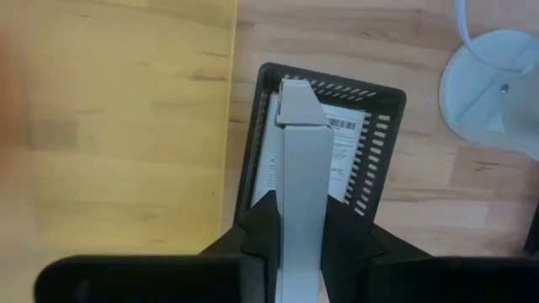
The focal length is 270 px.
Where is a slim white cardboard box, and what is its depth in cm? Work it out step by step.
Position in the image: (304, 151)
Opposite edges: (276, 192), (327, 190)
Apparent span = sqrt((327 - 276)^2 + (192 - 190)^2) = 51 px
Actual span ≈ 1.5 cm
Depth = focal length * actual span / apparent span = 270 * 1.5 / 51 = 7.9 cm
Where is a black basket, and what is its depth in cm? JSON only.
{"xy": [341, 92], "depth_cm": 22.5}
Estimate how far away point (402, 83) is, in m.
0.257
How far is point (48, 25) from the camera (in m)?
0.223
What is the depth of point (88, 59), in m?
0.232
